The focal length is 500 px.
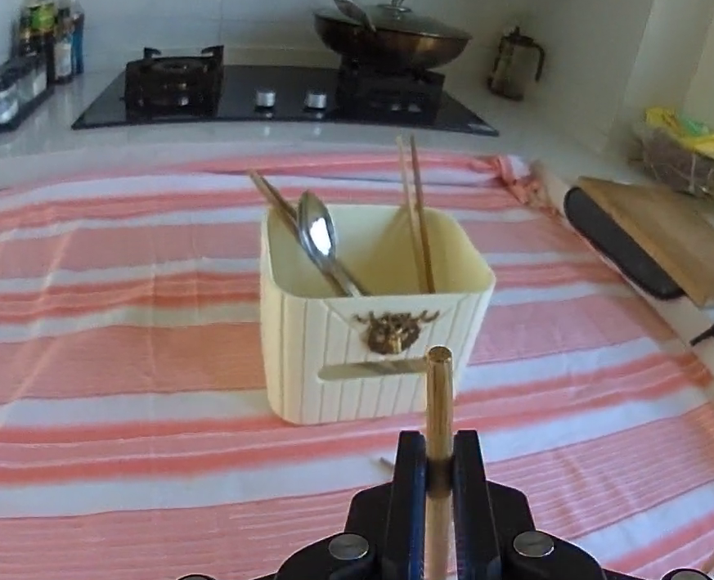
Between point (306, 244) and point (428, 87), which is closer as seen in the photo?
point (306, 244)

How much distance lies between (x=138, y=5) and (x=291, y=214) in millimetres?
995

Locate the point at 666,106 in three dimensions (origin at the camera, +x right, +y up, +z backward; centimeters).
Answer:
(64.9, 41.1, -89.1)

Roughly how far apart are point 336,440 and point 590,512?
0.208 meters

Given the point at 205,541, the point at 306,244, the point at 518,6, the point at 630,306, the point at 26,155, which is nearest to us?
the point at 205,541

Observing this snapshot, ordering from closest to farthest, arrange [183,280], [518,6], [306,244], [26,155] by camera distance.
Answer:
[306,244], [183,280], [26,155], [518,6]

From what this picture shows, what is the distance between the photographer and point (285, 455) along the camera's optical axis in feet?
1.177

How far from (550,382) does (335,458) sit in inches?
8.76

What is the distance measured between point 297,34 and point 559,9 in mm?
645

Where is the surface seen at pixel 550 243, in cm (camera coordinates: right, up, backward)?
(27.1, 6.8, -67.5)

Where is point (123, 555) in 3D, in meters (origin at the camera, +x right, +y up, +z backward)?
(-0.160, -0.168, -0.273)

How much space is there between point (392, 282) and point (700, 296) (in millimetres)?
363

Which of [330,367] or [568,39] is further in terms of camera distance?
[568,39]

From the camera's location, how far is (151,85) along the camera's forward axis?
81.8 cm

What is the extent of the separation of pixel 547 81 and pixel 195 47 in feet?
2.847

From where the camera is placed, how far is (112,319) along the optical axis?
44.6 cm

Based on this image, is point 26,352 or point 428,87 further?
point 428,87

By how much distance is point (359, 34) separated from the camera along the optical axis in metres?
0.820

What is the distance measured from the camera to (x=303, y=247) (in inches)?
15.36

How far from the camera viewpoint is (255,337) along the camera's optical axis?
45.7cm

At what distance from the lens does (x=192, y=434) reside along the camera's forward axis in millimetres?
361

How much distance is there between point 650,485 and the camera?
0.355 m

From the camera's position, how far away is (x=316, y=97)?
821 mm
